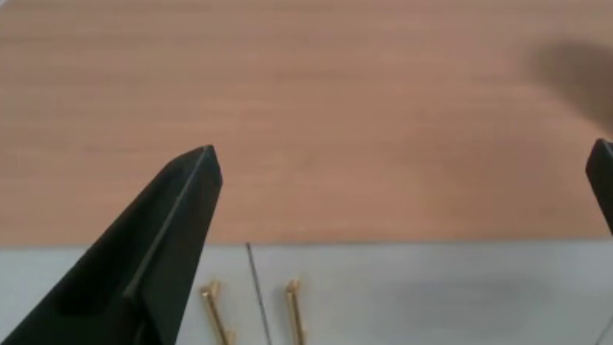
I'm trying to figure out if pixel (8,293) or pixel (339,16) is closer to the camera. Which?
[1] pixel (339,16) [2] pixel (8,293)
2

What's the camera's distance to pixel (310,160)?
[1] 2 inches [2] 4 inches [3] 9 inches [4] 19 inches
4

What is the distance between the camera and pixel (368,14)?
[1] 20 inches [2] 30 inches [3] 14 inches [4] 44 inches
2

Calculate the distance from pixel (206,14) to pixel (310,160).
[1] 32 inches [2] 15 inches [3] 47 inches [4] 22 inches
2

what is distance of pixel (206,14) to the camera
[1] 17 inches [2] 30 inches [3] 52 inches
2

Distance from camera to pixel (212,0): does it exceed 61 inches?
[1] No [2] Yes
1

Would pixel (413,339) be more than 50 inches from the camera in this shot?
[1] Yes [2] No
2

What is the distance between pixel (339,16) and pixel (368,14), measured point to point?
[1] 4 inches [2] 8 inches [3] 2 inches
3

